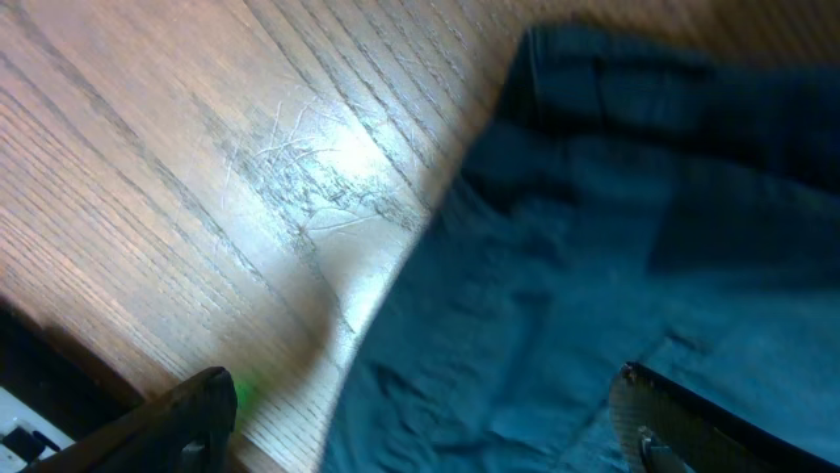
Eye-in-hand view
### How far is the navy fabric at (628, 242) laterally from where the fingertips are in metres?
The lateral offset of the navy fabric at (628, 242) from the gripper fingertips is 0.074 m right.

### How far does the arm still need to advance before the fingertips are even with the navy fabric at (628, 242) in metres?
Moving straight along its axis, the tool tip reaches the level of the navy fabric at (628, 242) after 0.065 m.

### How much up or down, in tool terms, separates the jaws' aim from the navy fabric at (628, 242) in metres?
The up/down offset of the navy fabric at (628, 242) from the tool axis, in the gripper frame, is 0.003 m up.

